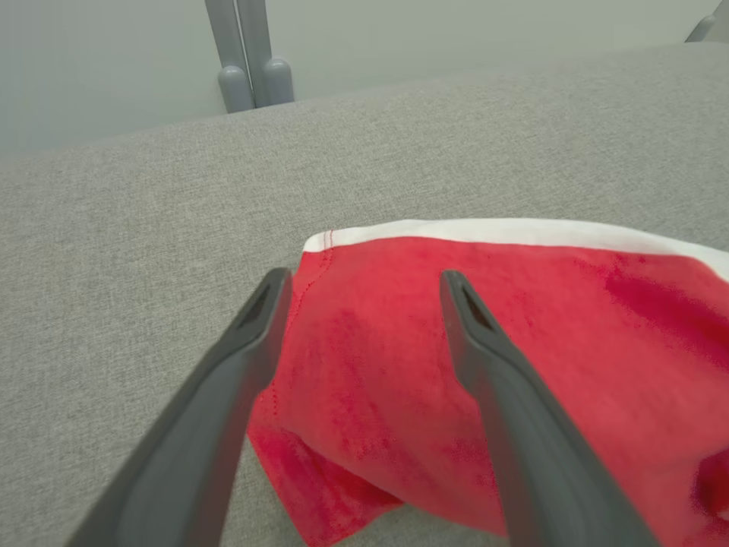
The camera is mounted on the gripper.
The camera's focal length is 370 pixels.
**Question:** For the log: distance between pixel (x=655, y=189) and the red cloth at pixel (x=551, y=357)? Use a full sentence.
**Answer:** Pixel (x=655, y=189) and the red cloth at pixel (x=551, y=357) are 0.214 metres apart.

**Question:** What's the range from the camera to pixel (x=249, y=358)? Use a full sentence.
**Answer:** In this image, the depth of pixel (x=249, y=358) is roughly 0.077 metres.

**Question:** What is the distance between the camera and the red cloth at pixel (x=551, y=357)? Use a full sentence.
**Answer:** In this image, the depth of the red cloth at pixel (x=551, y=357) is roughly 0.112 metres.

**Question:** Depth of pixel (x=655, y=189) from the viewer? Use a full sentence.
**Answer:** From the lens, pixel (x=655, y=189) is about 0.251 metres away.

